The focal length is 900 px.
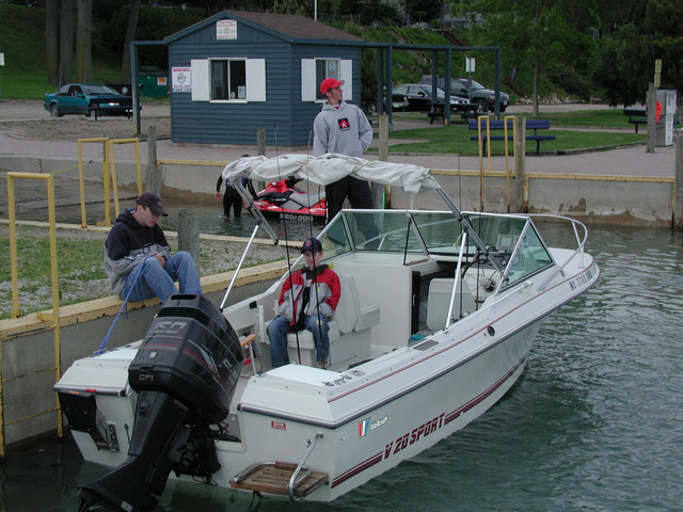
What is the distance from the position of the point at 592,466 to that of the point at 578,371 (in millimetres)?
1997

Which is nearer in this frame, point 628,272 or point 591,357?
point 591,357

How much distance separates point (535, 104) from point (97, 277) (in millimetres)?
25013

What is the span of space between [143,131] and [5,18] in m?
35.5

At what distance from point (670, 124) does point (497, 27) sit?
31.5 ft

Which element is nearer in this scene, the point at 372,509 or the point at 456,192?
the point at 372,509

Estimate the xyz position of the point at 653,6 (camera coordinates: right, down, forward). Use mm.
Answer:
(11243, -8975, 32500)

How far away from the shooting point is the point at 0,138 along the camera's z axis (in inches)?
1045

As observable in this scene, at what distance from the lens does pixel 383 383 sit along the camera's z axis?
236 inches

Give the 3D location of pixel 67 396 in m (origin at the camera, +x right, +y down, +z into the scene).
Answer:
(-1.83, 0.94, 6.05)

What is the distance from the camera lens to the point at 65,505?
6.19 metres

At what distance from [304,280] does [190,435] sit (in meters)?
1.94

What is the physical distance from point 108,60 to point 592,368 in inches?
2140

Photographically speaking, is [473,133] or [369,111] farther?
[369,111]

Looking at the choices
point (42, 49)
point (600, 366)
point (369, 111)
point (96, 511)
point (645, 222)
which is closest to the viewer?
point (96, 511)

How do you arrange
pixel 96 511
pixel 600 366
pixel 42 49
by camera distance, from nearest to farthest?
1. pixel 96 511
2. pixel 600 366
3. pixel 42 49

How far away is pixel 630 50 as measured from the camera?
32.9 metres

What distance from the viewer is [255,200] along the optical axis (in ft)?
55.5

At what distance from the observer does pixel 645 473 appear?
649 centimetres

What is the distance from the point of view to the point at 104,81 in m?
51.2

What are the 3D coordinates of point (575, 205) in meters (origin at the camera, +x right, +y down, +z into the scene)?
(4.31, -0.93, 16.61)

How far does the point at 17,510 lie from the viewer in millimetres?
6102

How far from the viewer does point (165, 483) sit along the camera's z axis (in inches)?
223
